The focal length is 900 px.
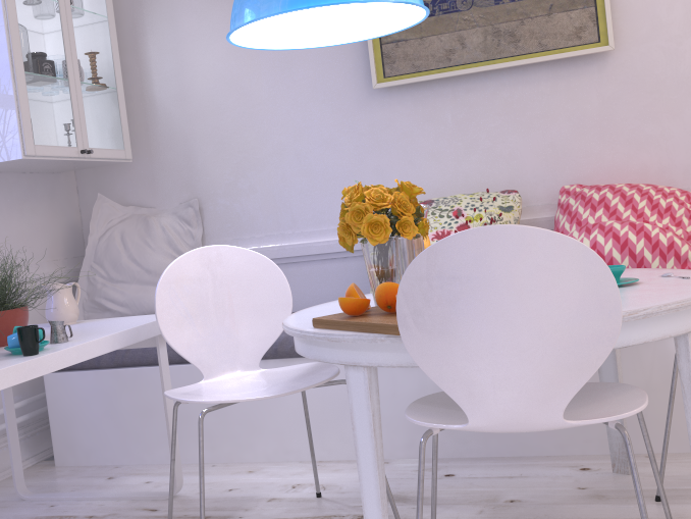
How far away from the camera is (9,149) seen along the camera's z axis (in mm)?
3341

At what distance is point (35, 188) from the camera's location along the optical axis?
4020 millimetres

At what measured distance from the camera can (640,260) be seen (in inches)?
125

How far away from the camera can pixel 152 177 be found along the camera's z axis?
167 inches

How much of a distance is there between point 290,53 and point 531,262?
99.0 inches

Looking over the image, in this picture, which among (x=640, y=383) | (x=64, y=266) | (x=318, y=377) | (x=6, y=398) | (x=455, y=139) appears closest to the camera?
(x=318, y=377)

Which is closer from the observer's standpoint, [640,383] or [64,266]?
[640,383]

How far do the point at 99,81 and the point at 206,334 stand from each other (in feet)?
5.47

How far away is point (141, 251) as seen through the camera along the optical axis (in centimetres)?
407

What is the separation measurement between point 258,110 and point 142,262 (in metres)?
0.86

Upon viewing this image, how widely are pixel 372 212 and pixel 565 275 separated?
64 cm

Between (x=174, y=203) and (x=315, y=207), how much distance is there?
695 millimetres

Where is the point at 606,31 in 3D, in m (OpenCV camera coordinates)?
(1.01, -0.89, 3.57)

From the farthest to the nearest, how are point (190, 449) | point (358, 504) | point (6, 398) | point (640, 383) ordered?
point (190, 449) > point (6, 398) > point (640, 383) > point (358, 504)

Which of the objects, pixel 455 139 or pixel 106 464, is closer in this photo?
pixel 106 464

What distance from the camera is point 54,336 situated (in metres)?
2.56

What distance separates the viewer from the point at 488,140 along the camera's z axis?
3.79 m

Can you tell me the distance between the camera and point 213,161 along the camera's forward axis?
163 inches

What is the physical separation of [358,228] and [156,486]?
4.85 feet

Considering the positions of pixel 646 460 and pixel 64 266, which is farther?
pixel 64 266

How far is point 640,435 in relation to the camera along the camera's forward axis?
3.00m

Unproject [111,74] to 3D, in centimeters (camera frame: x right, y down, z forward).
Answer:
(-105, -83, 399)

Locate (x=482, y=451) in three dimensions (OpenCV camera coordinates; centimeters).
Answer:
(47, 66, 315)
